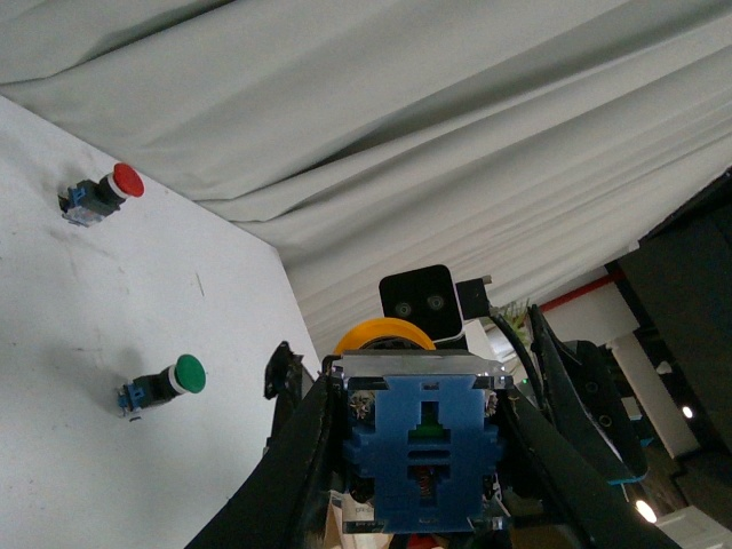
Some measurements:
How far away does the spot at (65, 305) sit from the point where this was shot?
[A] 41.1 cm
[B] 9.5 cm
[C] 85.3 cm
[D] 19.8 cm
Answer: [A] 41.1 cm
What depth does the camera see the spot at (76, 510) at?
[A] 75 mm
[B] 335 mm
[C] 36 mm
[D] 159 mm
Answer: [B] 335 mm
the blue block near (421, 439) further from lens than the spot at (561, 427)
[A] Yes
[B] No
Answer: [B] No
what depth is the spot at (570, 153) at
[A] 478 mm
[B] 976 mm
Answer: [B] 976 mm
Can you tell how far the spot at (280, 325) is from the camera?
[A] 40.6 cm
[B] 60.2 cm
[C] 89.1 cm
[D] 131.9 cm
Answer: [C] 89.1 cm
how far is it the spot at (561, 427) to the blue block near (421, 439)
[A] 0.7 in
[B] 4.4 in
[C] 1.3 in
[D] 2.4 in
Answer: [B] 4.4 in
